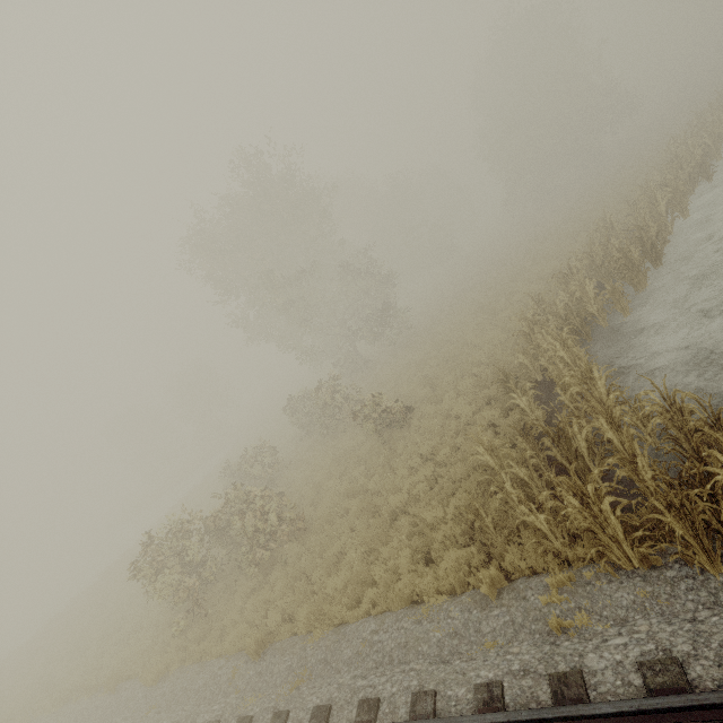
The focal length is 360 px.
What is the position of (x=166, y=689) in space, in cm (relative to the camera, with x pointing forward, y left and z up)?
(977, 527, -887)

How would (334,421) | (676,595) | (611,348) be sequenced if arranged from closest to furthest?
(676,595)
(611,348)
(334,421)

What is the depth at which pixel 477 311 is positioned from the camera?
69.3 feet

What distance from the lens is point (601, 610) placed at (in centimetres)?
491

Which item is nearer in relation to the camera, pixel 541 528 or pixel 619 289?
pixel 541 528

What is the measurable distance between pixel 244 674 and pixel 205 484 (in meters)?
27.1

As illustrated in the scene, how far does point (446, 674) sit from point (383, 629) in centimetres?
186

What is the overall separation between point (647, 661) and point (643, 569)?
1.28m

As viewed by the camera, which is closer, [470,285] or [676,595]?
[676,595]

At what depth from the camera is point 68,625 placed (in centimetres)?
2192

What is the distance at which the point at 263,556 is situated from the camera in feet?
40.0

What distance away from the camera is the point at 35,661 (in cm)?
1989

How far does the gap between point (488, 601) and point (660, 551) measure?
2.66 meters

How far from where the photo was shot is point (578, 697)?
13.6 feet

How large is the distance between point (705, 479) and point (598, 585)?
208 centimetres

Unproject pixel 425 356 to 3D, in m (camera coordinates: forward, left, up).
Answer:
(20.84, -3.68, 0.29)

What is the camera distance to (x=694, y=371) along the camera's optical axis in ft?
26.9

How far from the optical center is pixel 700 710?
3.49 metres

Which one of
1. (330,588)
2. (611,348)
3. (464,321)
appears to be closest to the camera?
(330,588)

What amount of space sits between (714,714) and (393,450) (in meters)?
10.3

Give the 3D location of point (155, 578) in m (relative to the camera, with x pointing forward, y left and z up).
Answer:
(11.68, 6.66, -7.03)

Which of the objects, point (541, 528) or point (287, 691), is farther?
point (287, 691)
